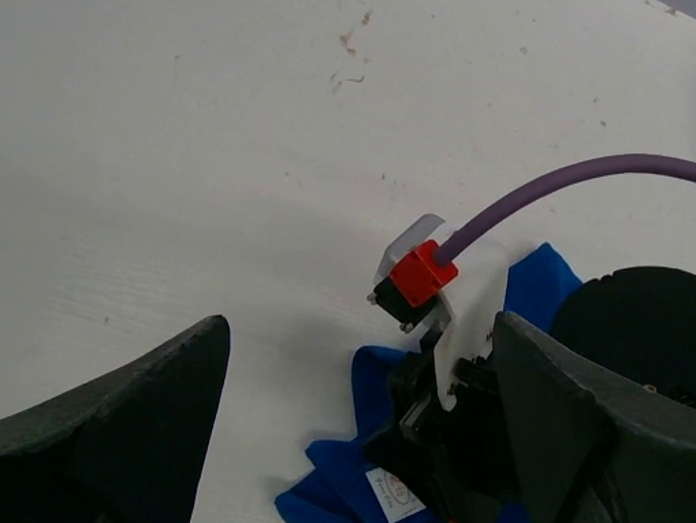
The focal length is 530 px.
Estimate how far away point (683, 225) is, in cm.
52.2
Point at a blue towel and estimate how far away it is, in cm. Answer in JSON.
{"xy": [332, 509], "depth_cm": 33.4}
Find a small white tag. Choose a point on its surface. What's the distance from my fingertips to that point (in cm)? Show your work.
Where the fingertips would meet: pixel (362, 322), depth ≈ 14.8 cm
Small white tag: pixel (399, 503), depth ≈ 33.8 cm
Ahead = object depth − fingertip depth = 33.8 − 14.8 = 19.0 cm
Right of the fingertips ≈ 1.3 cm
Down from the fingertips ≈ 14.7 cm
Straight-line distance = √(ahead² + right² + down²) = √(19.0² + 1.3² + 14.7²) = 24.1 cm
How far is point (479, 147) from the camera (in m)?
0.473
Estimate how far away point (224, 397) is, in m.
0.344
